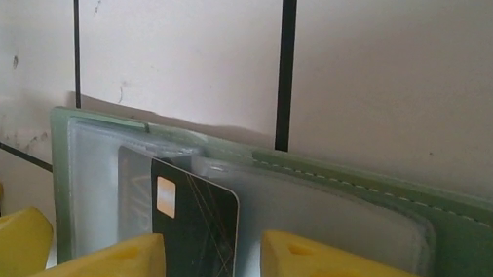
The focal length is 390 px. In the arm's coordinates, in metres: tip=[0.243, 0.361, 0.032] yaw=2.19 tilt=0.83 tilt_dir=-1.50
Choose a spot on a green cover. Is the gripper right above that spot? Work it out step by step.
Green cover: at (474, 228)
Going straight down, the gripper lands at: (254, 231)
Offset right in the picture ≈ 0.050 m
Offset up in the picture ≈ 0.012 m
Picture right, in the arm's axes = (cos(yaw), sin(yaw)) = (cos(2.19), sin(2.19)) = (-0.580, 0.814)
Picture up, in the arm's axes = (-sin(yaw), cos(yaw)) = (-0.814, -0.580)
Move = offset right × picture right + offset up × picture up = 0.050 × (-0.580, 0.814) + 0.012 × (-0.814, -0.580) = (-0.039, 0.034) m
New position = tip + move = (0.243, 0.361) + (-0.039, 0.034) = (0.204, 0.395) m
Distance to move = √((-0.039)² + 0.034²) = 0.052 m
Lined up (within 0.02 m)? 0.052 ≥ 0.02, so no
